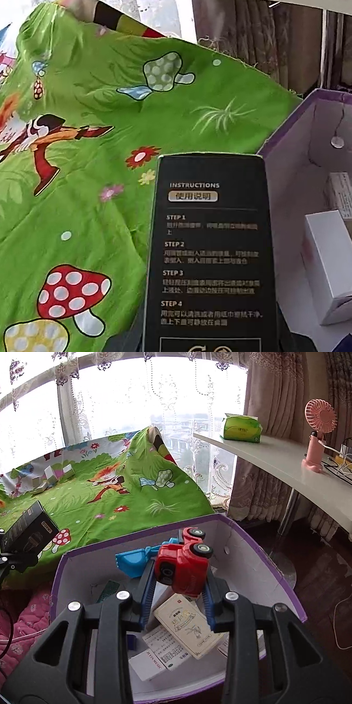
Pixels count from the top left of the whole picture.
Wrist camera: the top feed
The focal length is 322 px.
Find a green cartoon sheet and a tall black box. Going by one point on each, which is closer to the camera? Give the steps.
Green cartoon sheet: at (4, 202), depth ≈ 29.9 cm
Tall black box: at (210, 280), depth ≈ 9.1 cm
Depths: 9.1 < 29.9
Closer: tall black box
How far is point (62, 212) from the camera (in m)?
0.275
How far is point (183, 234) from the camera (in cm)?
9.7
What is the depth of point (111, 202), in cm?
26.9
